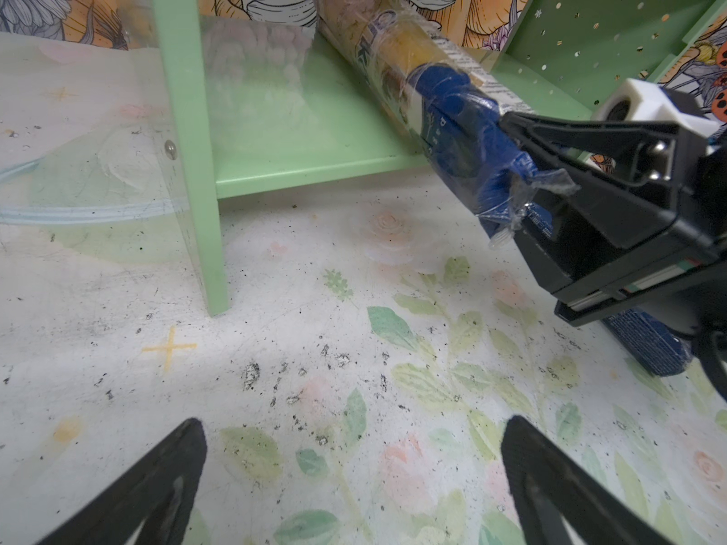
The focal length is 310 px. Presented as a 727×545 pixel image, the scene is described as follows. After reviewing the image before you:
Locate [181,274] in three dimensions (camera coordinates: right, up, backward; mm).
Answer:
(-150, -2, -249)

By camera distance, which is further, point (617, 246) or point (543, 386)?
point (543, 386)

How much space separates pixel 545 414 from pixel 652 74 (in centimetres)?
37.9

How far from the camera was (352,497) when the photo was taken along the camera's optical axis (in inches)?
7.85

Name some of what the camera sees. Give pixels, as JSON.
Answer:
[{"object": "blue-ended clear spaghetti bag", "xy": [450, 118]}]

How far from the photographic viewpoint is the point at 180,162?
0.13m

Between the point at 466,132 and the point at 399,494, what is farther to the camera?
the point at 399,494

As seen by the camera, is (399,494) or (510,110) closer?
(510,110)

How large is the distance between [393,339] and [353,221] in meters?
0.14

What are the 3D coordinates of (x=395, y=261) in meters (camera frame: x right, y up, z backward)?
(0.034, 0.012, -0.327)

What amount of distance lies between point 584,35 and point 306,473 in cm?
55.7

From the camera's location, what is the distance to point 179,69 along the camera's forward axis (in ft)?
0.34

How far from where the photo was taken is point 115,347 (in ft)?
0.67

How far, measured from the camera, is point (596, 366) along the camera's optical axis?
32.5cm

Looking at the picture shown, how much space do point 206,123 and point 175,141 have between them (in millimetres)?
15

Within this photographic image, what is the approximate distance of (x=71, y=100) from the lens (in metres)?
0.32

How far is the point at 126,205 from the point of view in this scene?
10.61 inches

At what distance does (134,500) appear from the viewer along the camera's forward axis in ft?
0.21
